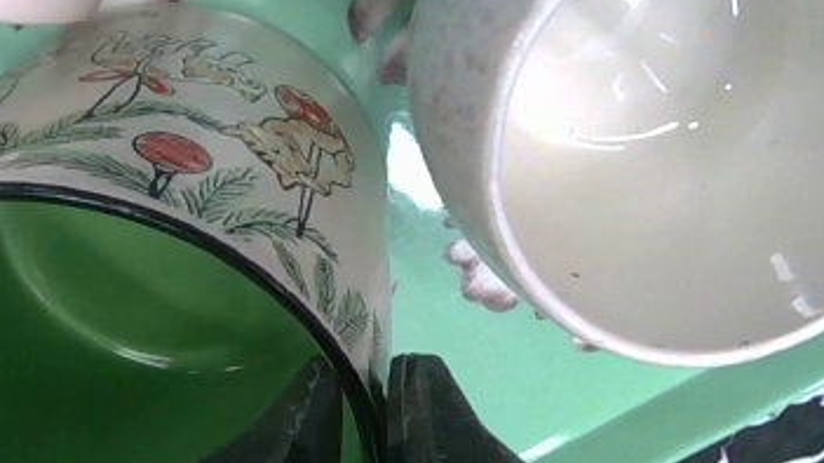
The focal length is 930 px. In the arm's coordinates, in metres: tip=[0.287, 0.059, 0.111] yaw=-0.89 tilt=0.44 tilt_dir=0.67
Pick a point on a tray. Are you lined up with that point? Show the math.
Tray: at (719, 410)
Where the gripper would land: (364, 368)
Error right in the image ≈ 0.098 m
Error up in the image ≈ -0.069 m
Image right, in the arm's axes = (cos(yaw), sin(yaw)) = (cos(-0.89), sin(-0.89)) = (0.629, -0.777)
Image up, in the arm's axes = (-sin(yaw), cos(yaw)) = (0.777, 0.629)
Move = error right × image right + error up × image up = 0.098 × (0.629, -0.777) + (-0.069) × (0.777, 0.629) = (0.008, -0.120) m
Goal = tip + move = (0.287, 0.059) + (0.008, -0.120) = (0.295, -0.061) m
Distance to move = √(0.008² + (-0.120)²) = 0.120 m
Lined up (within 0.02 m)? 0.120 ≥ 0.02, so no
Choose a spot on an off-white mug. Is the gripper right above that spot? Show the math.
Off-white mug: at (719, 116)
Where the gripper would land: (364, 368)
Error right in the image ≈ 0.081 m
Error up in the image ≈ 0.019 m
Image right, in the arm's axes = (cos(yaw), sin(yaw)) = (cos(-0.89), sin(-0.89)) = (0.629, -0.777)
Image up, in the arm's axes = (-sin(yaw), cos(yaw)) = (0.777, 0.629)
Move = error right × image right + error up × image up = 0.081 × (0.629, -0.777) + 0.019 × (0.777, 0.629) = (0.066, -0.051) m
Goal = tip + move = (0.287, 0.059) + (0.066, -0.051) = (0.353, 0.008) m
Distance to move = √(0.066² + (-0.051)²) = 0.083 m
Lined up (within 0.02 m)? 0.083 ≥ 0.02, so no
